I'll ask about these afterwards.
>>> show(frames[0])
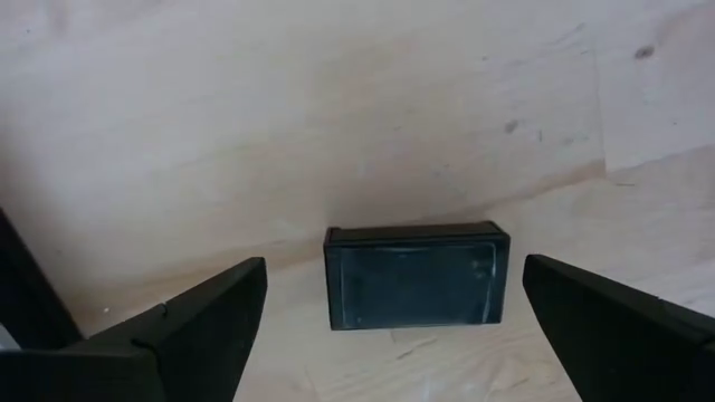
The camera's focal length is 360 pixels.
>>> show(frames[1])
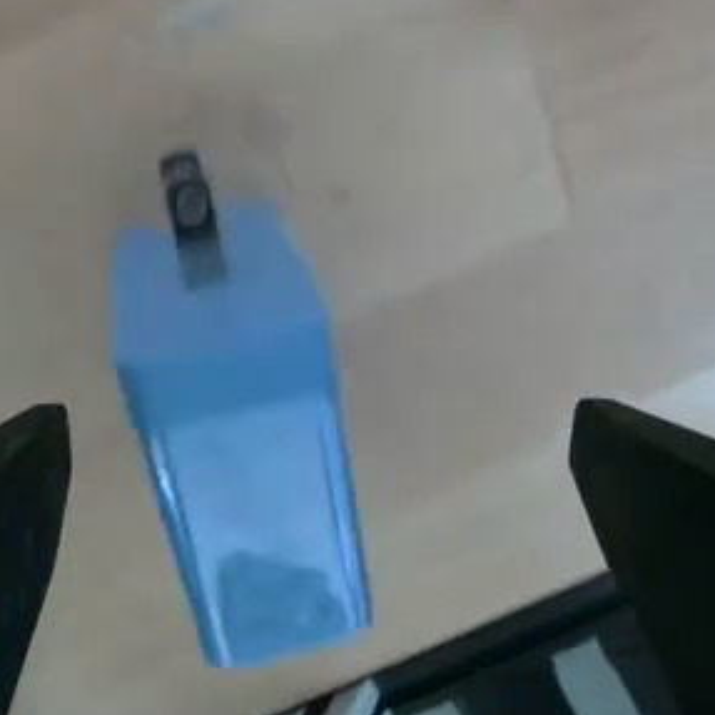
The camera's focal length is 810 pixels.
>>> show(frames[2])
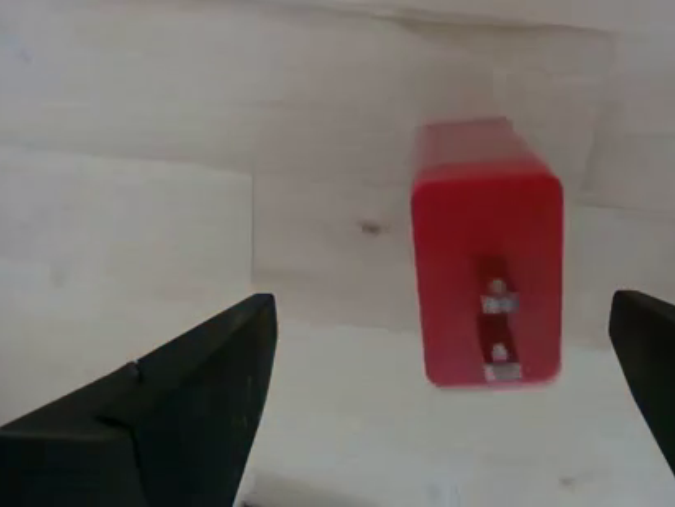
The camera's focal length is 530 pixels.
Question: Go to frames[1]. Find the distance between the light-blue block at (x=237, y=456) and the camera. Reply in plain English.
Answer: It's about 113 mm away.

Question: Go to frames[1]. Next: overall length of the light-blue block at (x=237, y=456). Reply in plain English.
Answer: around 85 mm

